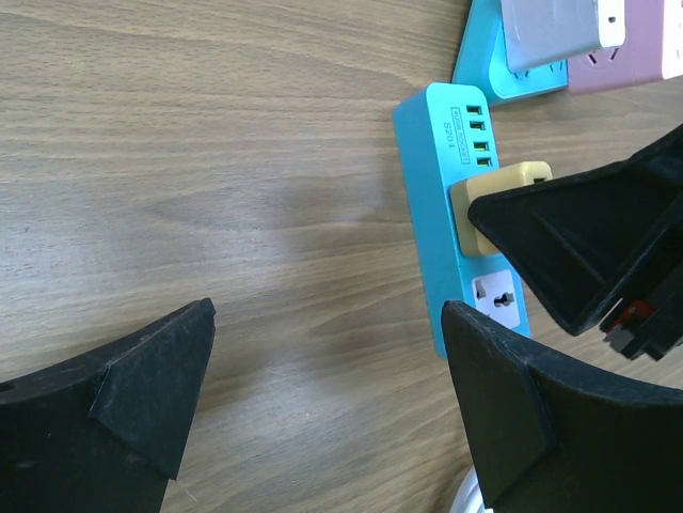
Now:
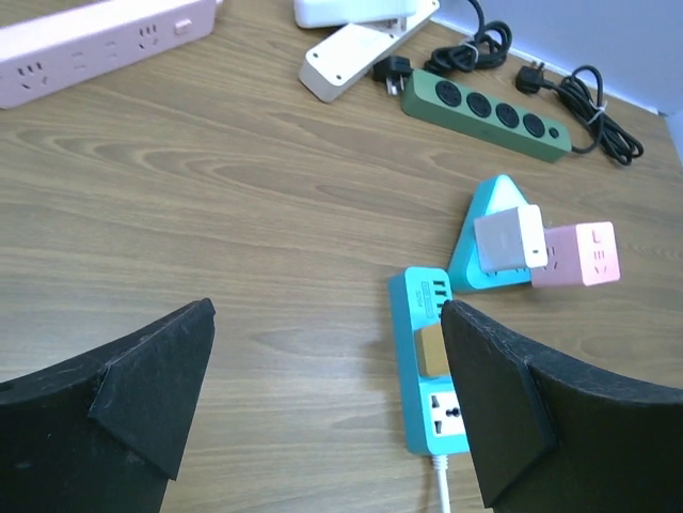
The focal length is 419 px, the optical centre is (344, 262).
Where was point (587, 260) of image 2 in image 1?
[670, 37]
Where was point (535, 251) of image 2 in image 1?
[611, 19]
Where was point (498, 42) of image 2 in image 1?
out of view
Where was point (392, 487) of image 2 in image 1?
[404, 398]
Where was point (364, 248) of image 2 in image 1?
[325, 40]
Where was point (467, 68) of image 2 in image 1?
out of view
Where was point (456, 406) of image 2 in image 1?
[488, 278]
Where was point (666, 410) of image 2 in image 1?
on the gripper
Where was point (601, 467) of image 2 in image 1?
on the gripper
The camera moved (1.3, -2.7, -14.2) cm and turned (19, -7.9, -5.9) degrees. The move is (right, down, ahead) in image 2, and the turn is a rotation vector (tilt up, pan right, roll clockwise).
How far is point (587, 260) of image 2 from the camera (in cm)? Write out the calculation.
Match in image 1: (670, 37)
Lens distortion: small
Corrected for the turn = (670, 37) rotated by (-19, 7.9, 5.9) degrees = (747, 214)
Parallax in x = 747 − 587 = 160 px
Pixels from centre = 747 − 344 = 403 px
Depth = (focal length × move right − pixels from centre × move ahead) ÷ parallax = (419 × 1.3 − 403 × (-14.2)) ÷ 160 = (544.7 − (-5722.6)) ÷ 160 = 6267.3 ÷ 160 = 39.2 cm
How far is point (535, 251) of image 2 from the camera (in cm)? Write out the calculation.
Match in image 1: (611, 19)
Lens distortion: small
Corrected for the turn = (611, 19) rotated by (-19, 7.9, 5.9) degrees = (679, 195)
Parallax in x = 679 − 535 = 144 px
Pixels from centre = 679 − 344 = 335 px
Depth = (focal length × move right − pixels from centre × move ahead) ÷ parallax = (419 × 1.3 − 335 × (-14.2)) ÷ 144 = (544.7 − (-4757)) ÷ 144 = 5301.7 ÷ 144 = 36.8 cm
